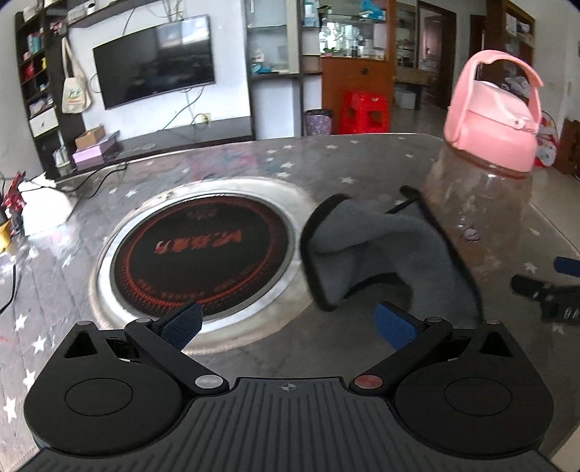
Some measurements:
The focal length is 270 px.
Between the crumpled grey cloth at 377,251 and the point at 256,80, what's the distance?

In the real scene, the crumpled grey cloth at 377,251 and the point at 256,80 are separated by 2.174 m, point to point.

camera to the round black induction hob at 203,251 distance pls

Measured from the camera, the round black induction hob at 203,251 is 0.314 m away.

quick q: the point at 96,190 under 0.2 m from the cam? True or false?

False

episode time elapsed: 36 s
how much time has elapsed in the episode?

36 s

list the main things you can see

round black disc with pale rim, grey cloth, pink handled container, table, TV, red stool, shelves, black gripper

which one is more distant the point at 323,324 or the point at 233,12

Between the point at 323,324 and the point at 233,12, the object deeper in the scene is the point at 233,12.

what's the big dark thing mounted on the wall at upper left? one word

TV

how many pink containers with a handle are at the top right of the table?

There is one.

